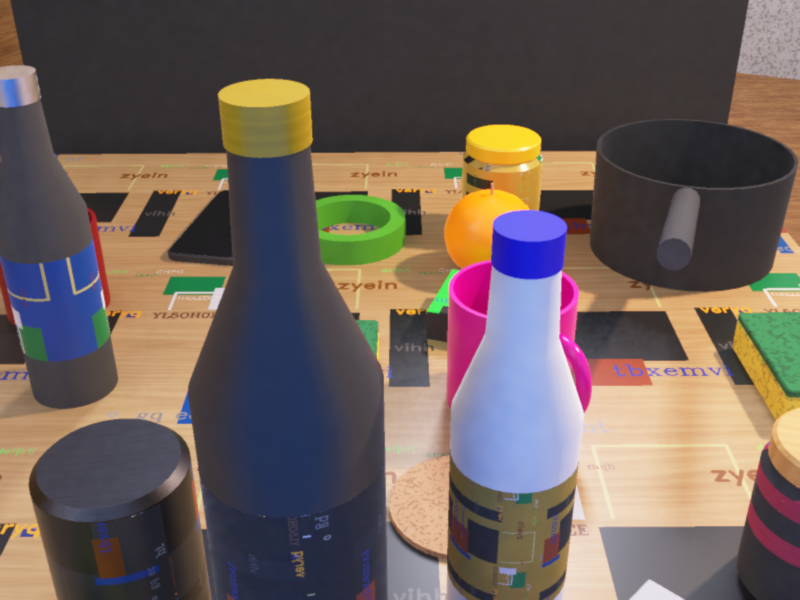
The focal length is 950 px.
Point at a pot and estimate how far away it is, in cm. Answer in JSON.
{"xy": [724, 214], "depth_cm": 77.1}
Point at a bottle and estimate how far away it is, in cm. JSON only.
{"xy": [515, 428], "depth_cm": 40.6}
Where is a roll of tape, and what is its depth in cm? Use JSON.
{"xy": [365, 243], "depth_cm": 84.6}
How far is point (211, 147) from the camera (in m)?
1.119
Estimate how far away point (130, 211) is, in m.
0.958
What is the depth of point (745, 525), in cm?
51.5
